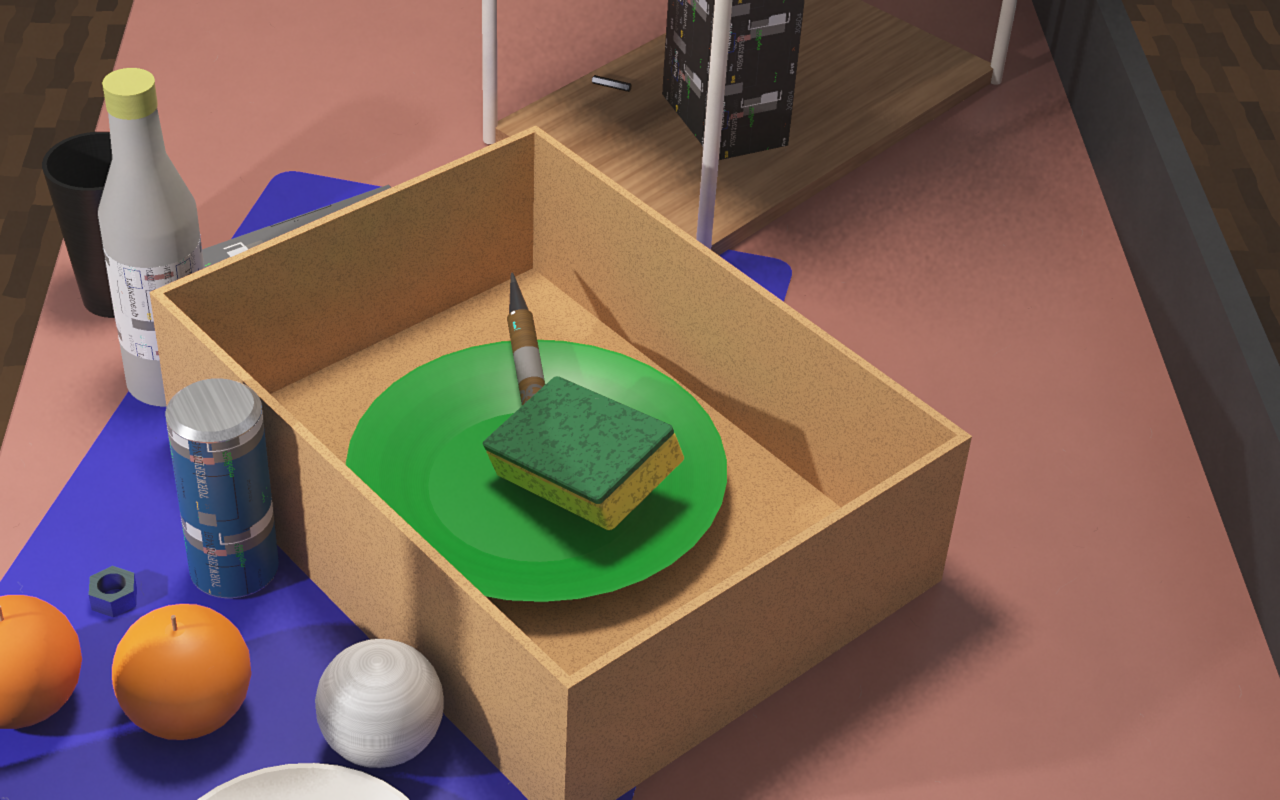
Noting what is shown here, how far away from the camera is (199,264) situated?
1.257 meters

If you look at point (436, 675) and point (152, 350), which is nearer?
point (436, 675)

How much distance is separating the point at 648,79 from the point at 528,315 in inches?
14.13

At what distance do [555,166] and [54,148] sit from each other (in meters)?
0.334

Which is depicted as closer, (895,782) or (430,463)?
(895,782)

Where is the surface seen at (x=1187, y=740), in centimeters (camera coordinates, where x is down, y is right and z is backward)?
(19.5, 31.3, -113.4)

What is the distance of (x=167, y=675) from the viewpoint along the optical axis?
1.055 meters

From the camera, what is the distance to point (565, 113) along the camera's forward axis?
156.1 centimetres

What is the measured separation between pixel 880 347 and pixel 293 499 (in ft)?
1.456

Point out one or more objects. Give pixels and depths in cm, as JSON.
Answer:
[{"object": "bottle", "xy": [143, 225], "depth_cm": 121.0}, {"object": "nut", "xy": [112, 582], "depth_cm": 117.7}]

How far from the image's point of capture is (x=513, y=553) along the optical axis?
1.209 m

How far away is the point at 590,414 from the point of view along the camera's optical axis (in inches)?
48.26

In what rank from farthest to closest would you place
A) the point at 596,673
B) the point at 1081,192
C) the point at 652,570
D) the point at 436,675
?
the point at 1081,192, the point at 652,570, the point at 436,675, the point at 596,673

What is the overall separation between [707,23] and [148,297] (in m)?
0.475

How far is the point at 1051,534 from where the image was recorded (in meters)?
1.254

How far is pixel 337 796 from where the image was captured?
1.056 meters

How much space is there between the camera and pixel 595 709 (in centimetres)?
101.4

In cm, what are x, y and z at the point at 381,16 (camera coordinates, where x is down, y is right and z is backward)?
(-32.6, -22.0, -168.8)
